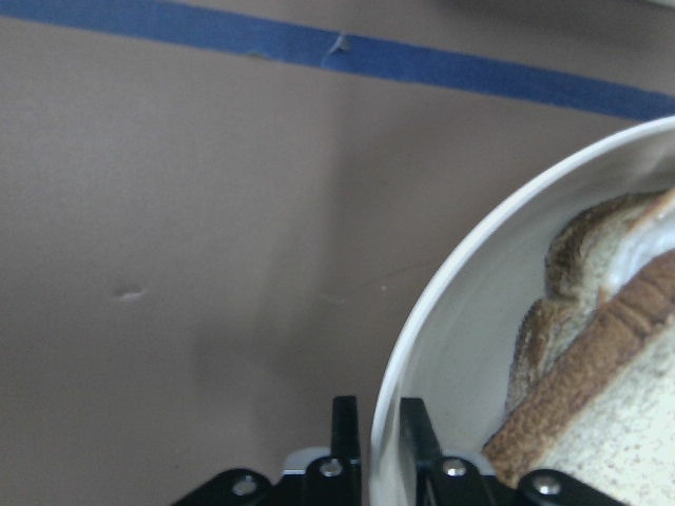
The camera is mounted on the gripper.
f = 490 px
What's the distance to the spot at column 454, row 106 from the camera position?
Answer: roughly 14.3 centimeters
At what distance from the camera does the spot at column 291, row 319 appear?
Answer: roughly 15.0 centimeters
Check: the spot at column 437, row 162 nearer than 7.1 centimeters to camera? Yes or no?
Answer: no
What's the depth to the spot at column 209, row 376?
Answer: roughly 14.9 centimeters
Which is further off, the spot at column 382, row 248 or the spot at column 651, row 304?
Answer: the spot at column 382, row 248
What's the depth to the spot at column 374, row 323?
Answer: roughly 15.7 centimeters
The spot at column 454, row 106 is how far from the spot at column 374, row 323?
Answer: roughly 7.1 centimeters
